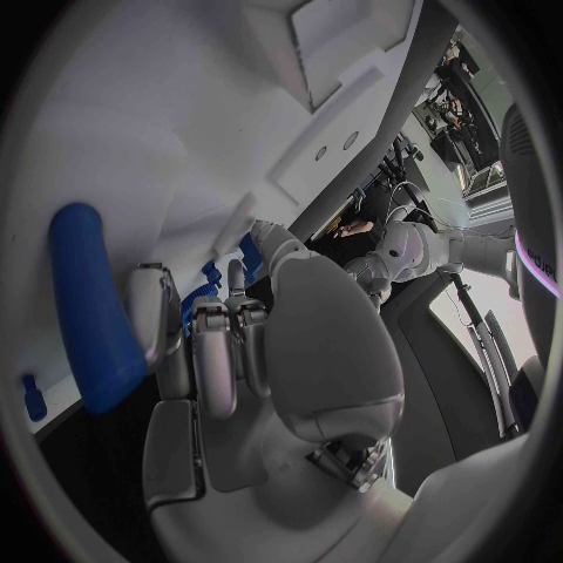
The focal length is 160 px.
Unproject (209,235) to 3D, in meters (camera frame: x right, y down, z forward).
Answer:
(-0.049, -0.026, 0.105)

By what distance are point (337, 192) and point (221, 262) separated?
0.342 meters

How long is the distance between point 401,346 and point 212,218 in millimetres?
2612

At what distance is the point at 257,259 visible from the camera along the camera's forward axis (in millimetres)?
133

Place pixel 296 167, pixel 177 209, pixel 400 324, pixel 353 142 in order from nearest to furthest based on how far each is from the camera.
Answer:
pixel 177 209 → pixel 296 167 → pixel 353 142 → pixel 400 324

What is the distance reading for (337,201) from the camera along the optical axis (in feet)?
1.519

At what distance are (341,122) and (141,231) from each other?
0.140 m

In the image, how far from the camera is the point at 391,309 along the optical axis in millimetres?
2512

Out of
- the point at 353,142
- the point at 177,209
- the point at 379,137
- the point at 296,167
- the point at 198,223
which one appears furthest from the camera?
the point at 379,137

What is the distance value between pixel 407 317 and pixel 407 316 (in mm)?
26

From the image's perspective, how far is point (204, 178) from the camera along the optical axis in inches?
2.47

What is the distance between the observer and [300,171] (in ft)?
0.391

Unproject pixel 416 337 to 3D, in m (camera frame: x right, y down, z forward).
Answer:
(2.028, 0.650, 1.709)

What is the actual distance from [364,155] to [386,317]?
2.920 meters

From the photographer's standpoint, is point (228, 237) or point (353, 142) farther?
point (353, 142)

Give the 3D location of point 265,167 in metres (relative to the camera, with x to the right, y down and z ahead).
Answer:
(-0.007, -0.059, 0.092)

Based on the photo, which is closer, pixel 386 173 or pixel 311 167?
pixel 311 167

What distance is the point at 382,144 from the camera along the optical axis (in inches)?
11.47

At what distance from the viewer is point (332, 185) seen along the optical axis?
286 millimetres

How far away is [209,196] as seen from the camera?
0.075m

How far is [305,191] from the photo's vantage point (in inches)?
6.75

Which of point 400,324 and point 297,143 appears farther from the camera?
point 400,324

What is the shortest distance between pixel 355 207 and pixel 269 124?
1650mm
